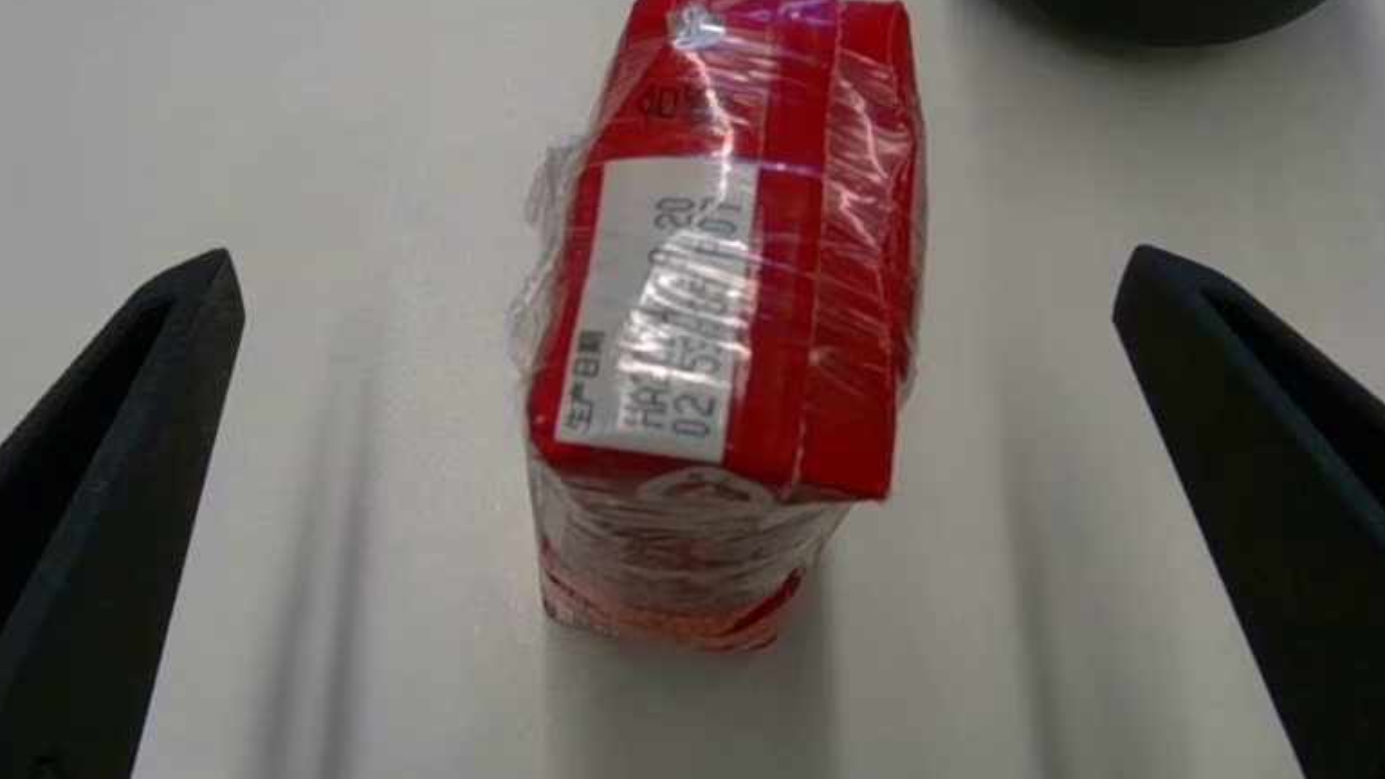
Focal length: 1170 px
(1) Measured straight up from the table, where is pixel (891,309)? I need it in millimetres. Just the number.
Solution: 89
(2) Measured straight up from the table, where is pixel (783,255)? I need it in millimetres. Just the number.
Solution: 91
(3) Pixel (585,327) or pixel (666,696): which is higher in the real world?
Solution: pixel (585,327)
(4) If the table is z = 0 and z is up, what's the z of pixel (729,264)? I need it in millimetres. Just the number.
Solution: 91
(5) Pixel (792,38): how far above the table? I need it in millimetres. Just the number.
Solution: 91
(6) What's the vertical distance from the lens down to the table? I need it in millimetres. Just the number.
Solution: 178
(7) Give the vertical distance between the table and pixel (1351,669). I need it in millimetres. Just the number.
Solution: 89
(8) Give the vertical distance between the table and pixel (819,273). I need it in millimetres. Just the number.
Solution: 90
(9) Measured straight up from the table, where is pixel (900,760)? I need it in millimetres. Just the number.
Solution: 0
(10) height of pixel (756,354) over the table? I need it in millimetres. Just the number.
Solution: 91
